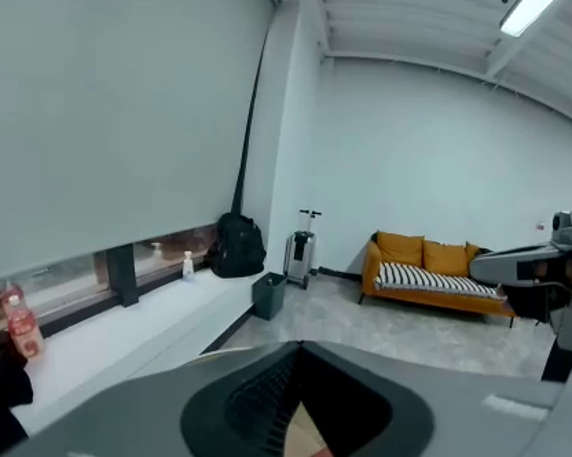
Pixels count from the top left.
**I want to know how far point [365, 283] is from point [458, 176]. I need it in centimetres.**
~165 cm

**Estimate the distance that separates point [385, 327] and point [446, 163]. I need it in centimetres.**
~189 cm

**What's the z-distance of point [370, 102] from the camera (centimetres)?**
~209 cm

